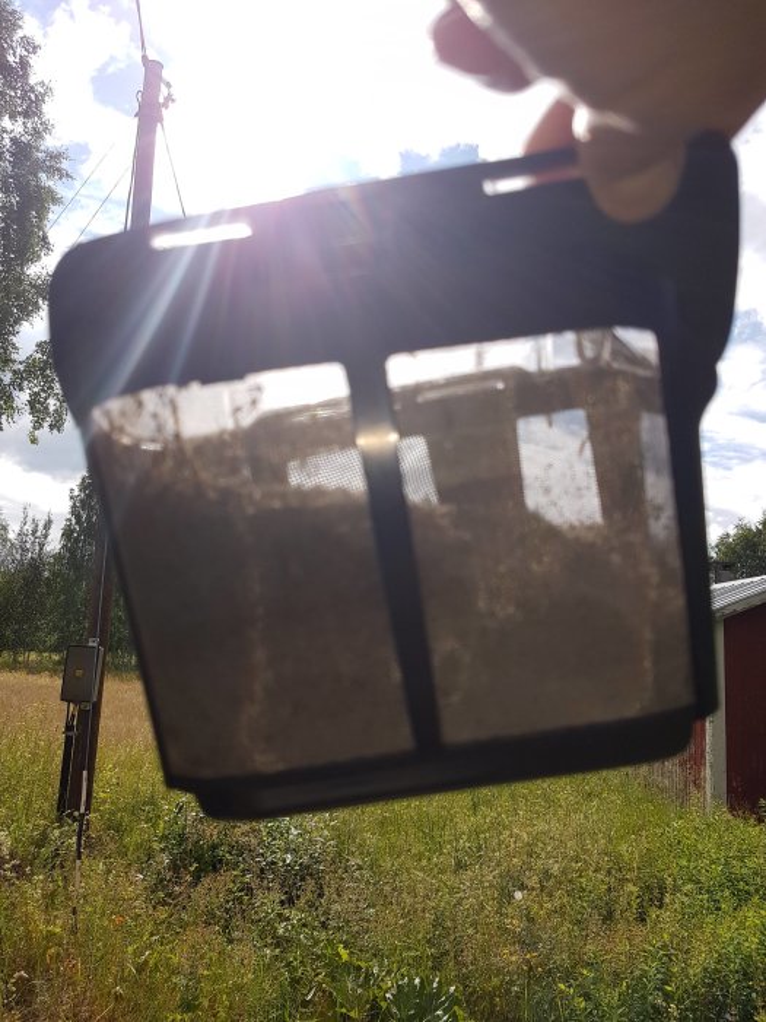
<question>The plastic frame width in m? Reply in plain English.</question>
<answer>Just about 0.180 m.</answer>
<question>Let me know the depth of the plastic frame. (in m) Reply in plain English.</question>
<answer>The depth is 0.268 m.</answer>
